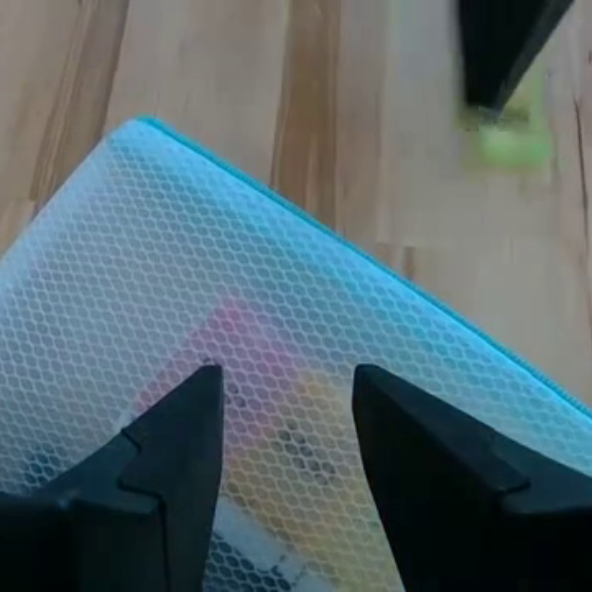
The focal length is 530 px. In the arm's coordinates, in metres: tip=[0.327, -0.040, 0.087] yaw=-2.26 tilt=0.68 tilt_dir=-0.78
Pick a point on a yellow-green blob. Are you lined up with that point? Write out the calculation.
Yellow-green blob: pixel (507, 135)
Going straight down, the gripper lands at: (259, 430)
Gap right in the picture ≈ 0.107 m
Gap up in the picture ≈ 0.122 m
Picture right, in the arm's axes = (cos(yaw), sin(yaw)) = (cos(-2.26), sin(-2.26)) = (-0.636, -0.772)
Picture up, in the arm's axes = (-sin(yaw), cos(yaw)) = (0.772, -0.636)
Move = gap right × picture right + gap up × picture up = 0.107 × (-0.636, -0.772) + 0.122 × (0.772, -0.636) = (0.026, -0.160) m
Target = tip + move = (0.327, -0.040) + (0.026, -0.160) = (0.353, -0.200) m
Distance to move = √(0.026² + (-0.160)²) = 0.162 m
Lined up (within 0.02 m)? 0.162 ≥ 0.02, so no
